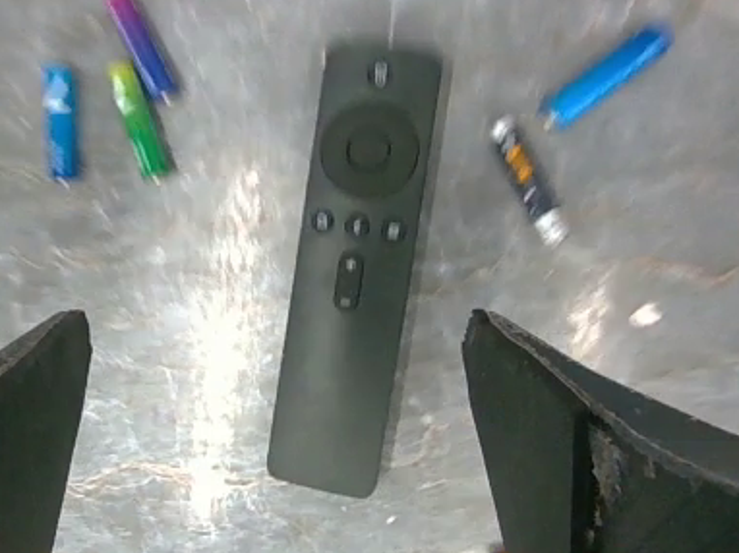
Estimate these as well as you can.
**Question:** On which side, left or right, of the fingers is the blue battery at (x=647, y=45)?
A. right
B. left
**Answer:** A

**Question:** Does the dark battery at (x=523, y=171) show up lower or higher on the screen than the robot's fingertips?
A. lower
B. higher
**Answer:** B

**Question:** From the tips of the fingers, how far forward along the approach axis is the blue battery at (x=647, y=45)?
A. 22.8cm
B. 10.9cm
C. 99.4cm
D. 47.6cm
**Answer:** B

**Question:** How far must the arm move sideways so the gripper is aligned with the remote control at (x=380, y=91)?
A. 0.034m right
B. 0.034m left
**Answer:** A

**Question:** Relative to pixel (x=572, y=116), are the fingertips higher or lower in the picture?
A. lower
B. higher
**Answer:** A

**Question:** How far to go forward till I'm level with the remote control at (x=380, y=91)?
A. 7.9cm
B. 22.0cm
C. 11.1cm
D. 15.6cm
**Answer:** C

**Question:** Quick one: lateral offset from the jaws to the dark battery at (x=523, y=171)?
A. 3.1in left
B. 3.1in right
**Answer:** B

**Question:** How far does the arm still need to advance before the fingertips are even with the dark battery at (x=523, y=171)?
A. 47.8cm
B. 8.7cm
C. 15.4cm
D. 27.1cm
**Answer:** B

